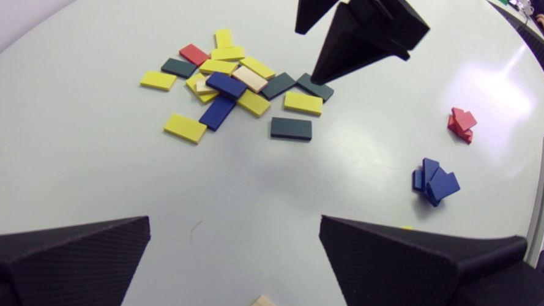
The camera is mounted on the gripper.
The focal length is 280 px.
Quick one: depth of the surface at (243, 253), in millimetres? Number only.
225
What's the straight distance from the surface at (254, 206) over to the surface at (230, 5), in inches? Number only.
13
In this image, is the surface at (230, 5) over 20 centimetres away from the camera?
Yes.
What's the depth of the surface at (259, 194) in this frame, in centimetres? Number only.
25
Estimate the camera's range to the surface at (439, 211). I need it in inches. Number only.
10
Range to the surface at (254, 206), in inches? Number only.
10
